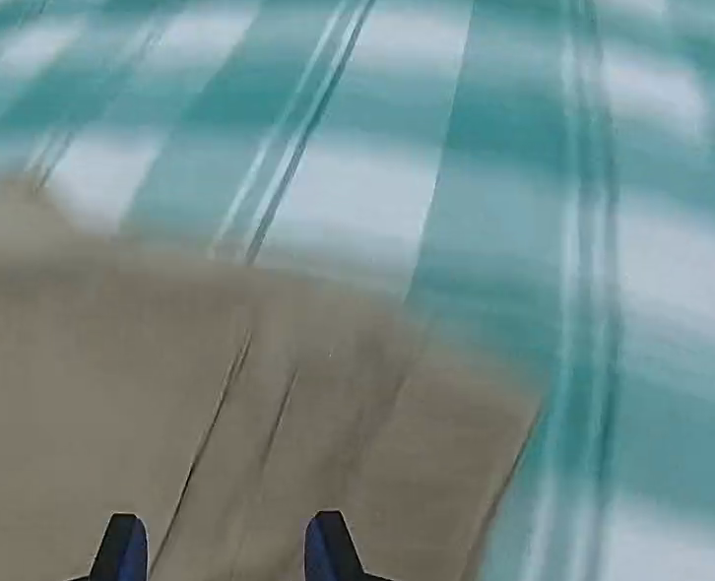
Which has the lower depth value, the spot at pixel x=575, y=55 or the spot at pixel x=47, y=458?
the spot at pixel x=47, y=458
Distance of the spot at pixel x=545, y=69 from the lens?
~15.6 inches
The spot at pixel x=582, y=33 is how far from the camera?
~17.0 inches
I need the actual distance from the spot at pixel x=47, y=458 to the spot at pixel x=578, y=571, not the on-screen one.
~8.3 inches
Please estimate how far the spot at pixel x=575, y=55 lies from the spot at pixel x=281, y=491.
~14.9 inches
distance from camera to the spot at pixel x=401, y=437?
~8.2 inches
